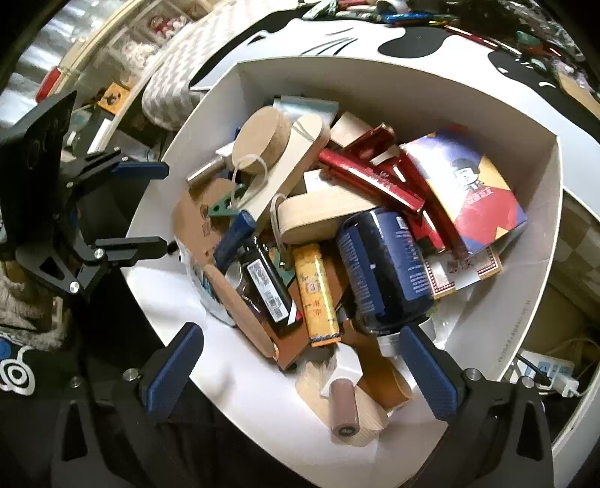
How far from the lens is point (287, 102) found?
0.187 meters

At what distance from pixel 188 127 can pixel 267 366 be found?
0.814 feet

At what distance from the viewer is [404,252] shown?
0.418ft

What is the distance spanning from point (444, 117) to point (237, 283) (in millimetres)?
225

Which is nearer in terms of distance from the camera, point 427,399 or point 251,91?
point 427,399

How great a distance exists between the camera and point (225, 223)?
228 mm

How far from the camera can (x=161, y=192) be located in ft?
0.668

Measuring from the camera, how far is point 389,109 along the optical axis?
0.157 meters

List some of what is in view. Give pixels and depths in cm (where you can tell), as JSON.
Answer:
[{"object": "dark blue can", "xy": [379, 270], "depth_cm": 12.8}, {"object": "white box", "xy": [540, 240]}, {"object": "red-and-blue carton", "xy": [476, 188], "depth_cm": 11.3}, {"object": "yellow tube", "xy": [315, 297], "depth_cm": 16.9}, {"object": "power strip", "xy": [551, 375]}]

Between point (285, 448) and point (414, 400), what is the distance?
11.1 cm

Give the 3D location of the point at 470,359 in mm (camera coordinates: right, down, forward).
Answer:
(103, 62, 105)

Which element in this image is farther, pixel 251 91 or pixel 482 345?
pixel 251 91

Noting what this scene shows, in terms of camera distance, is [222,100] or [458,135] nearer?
[458,135]

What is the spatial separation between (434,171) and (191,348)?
17.3 centimetres

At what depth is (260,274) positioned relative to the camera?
0.180 meters

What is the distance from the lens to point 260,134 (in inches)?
7.00

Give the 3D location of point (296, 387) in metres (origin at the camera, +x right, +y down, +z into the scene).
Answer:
(-0.005, 0.110, 0.177)

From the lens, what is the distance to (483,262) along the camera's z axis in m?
0.123
